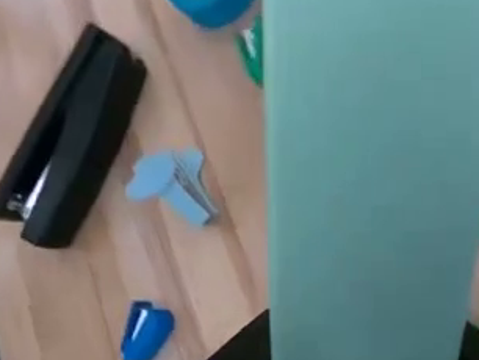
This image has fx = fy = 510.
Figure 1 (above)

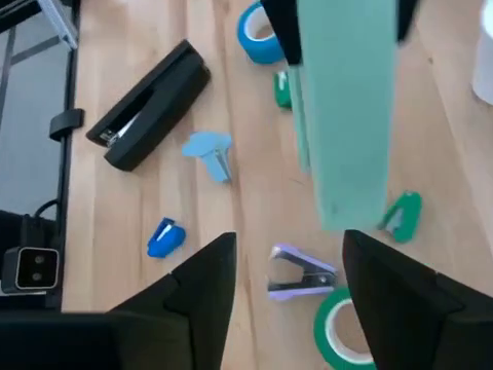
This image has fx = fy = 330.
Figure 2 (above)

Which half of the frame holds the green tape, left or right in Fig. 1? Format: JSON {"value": "right"}
